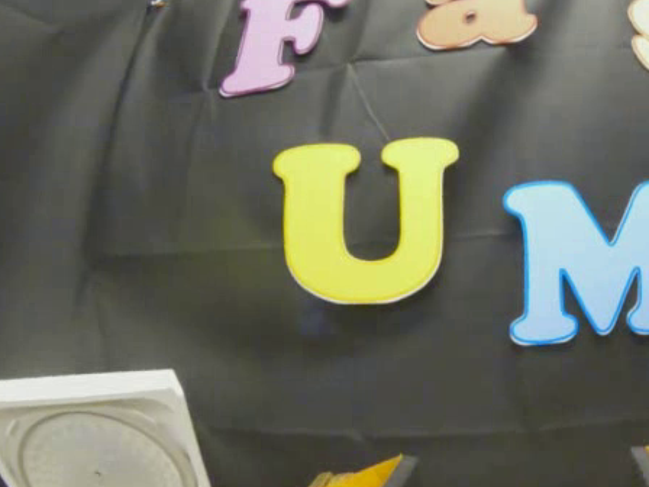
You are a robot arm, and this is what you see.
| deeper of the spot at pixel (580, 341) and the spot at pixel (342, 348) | The spot at pixel (342, 348) |
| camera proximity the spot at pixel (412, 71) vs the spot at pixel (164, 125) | The spot at pixel (412, 71) |
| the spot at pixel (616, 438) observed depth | 26 inches |
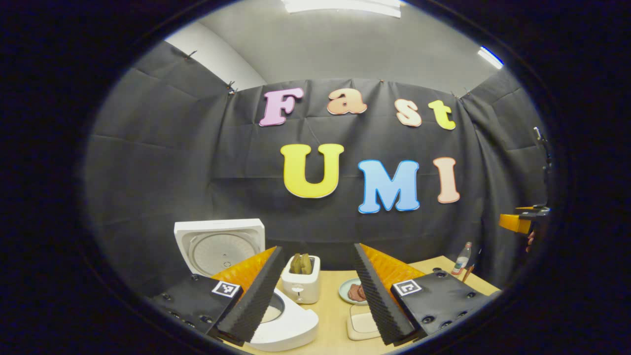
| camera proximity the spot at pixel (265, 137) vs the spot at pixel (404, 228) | The spot at pixel (404, 228) |
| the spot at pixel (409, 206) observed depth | 31 inches |
